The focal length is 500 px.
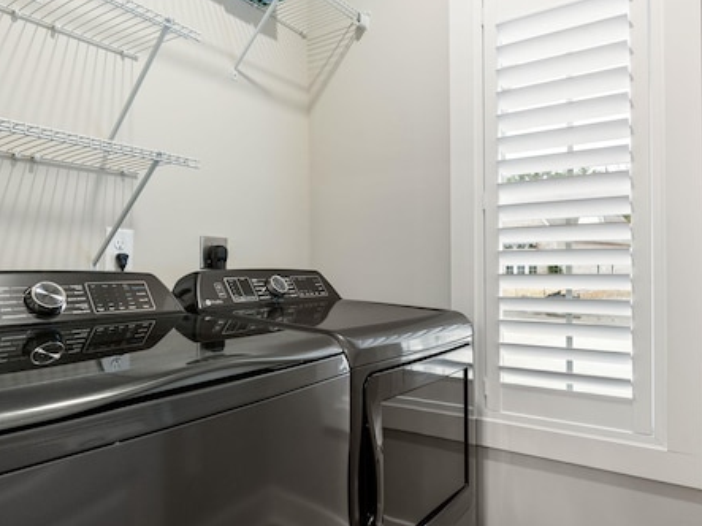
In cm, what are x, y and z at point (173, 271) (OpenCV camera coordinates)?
(-56, 3, 163)

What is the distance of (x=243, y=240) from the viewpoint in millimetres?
1868

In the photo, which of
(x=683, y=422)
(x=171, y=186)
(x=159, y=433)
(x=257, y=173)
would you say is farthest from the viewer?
(x=257, y=173)

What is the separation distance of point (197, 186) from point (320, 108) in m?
0.72

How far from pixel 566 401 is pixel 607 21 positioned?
1153 mm

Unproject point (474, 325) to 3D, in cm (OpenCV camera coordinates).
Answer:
(43, 21, 169)

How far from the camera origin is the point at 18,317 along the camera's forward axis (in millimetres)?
1043

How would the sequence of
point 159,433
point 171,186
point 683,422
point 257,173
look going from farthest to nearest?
point 257,173, point 171,186, point 683,422, point 159,433

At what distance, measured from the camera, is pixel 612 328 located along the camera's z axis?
4.72 feet

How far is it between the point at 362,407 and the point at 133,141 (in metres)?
1.06

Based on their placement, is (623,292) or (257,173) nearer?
(623,292)

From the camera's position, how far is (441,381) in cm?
139

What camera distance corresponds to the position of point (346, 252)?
2061 millimetres

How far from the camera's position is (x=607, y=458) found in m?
1.44

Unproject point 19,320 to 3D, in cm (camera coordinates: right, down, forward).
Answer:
(-67, 12, 104)

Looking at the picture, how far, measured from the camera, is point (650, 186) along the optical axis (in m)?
1.39

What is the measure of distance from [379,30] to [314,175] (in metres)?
0.63

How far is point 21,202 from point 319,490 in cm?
104

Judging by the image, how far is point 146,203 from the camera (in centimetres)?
157

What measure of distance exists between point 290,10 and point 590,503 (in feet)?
6.94

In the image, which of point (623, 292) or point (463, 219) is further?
point (463, 219)

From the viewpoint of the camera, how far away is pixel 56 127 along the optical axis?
136cm

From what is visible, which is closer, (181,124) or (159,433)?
(159,433)
